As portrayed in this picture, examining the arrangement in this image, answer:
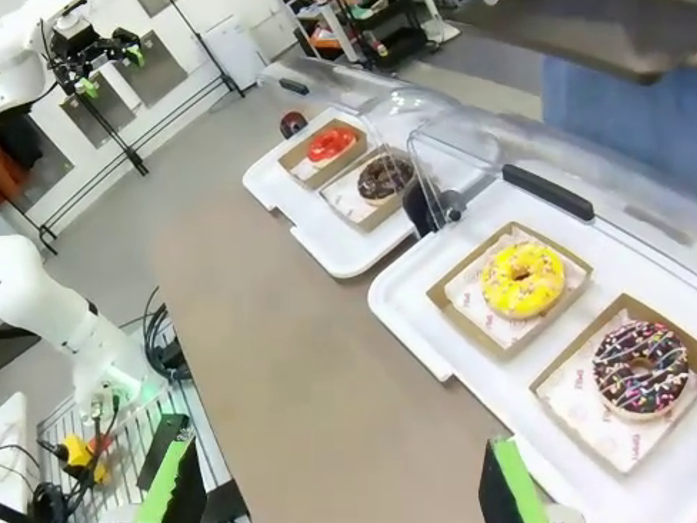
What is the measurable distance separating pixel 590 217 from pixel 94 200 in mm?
4163

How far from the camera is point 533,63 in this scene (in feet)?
8.035

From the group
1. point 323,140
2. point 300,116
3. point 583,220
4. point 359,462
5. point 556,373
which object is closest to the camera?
point 583,220

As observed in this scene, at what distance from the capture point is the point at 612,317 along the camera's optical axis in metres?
0.466

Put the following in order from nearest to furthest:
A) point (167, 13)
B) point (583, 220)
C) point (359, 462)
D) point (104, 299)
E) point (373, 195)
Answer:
point (583, 220) → point (359, 462) → point (373, 195) → point (104, 299) → point (167, 13)

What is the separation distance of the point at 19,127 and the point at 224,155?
1.758 meters

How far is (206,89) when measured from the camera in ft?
12.801

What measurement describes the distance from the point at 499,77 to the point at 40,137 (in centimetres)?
326.0

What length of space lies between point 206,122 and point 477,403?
12.062 ft

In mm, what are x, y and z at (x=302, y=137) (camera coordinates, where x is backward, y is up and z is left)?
(-1006, 245, 89)

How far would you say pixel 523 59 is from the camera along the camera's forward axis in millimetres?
2529

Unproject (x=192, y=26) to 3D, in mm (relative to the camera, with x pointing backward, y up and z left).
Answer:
(-3627, 1840, 1174)

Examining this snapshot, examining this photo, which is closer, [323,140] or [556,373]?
[556,373]

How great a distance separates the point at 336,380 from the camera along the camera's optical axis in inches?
23.64

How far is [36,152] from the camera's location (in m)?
3.469

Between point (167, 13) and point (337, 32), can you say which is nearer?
point (337, 32)

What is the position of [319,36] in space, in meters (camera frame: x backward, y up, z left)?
(-3.160, 1.461, 0.171)

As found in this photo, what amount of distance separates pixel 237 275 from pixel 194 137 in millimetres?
3101

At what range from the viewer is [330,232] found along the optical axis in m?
0.783

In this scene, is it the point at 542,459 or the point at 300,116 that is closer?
the point at 542,459

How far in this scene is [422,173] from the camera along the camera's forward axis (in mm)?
610

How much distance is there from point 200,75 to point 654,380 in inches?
159.62

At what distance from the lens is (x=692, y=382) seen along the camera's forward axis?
1.267 ft
